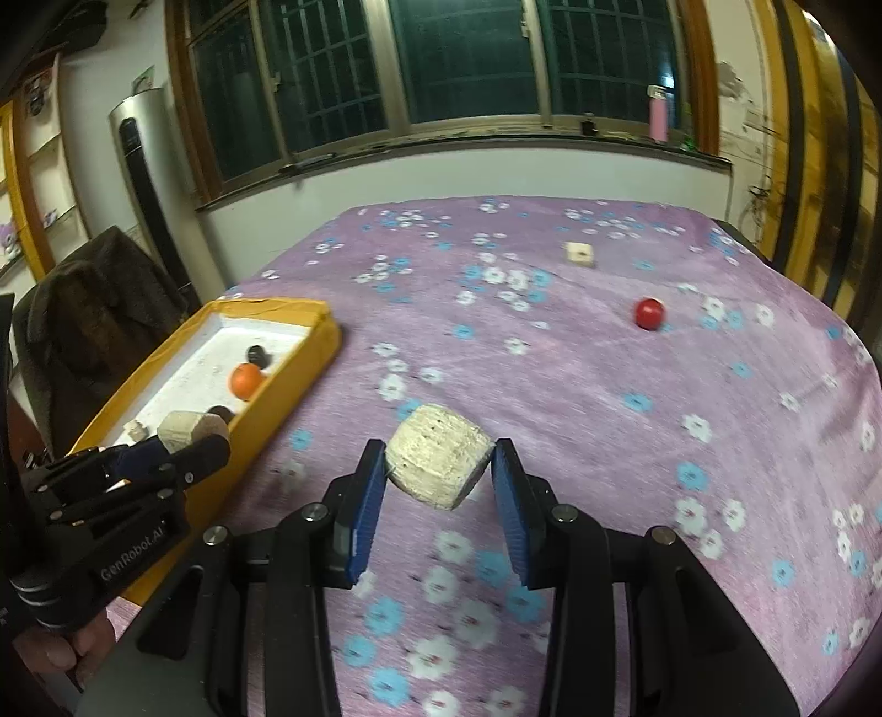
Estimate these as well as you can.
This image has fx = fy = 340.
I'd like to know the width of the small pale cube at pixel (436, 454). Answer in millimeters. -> Approximately 31 mm
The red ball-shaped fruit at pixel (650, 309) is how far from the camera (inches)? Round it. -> Approximately 10 in
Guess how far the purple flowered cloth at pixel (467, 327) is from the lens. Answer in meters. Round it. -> Approximately 0.30 m
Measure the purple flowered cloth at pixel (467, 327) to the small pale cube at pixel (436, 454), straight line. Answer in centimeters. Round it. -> Approximately 21 cm
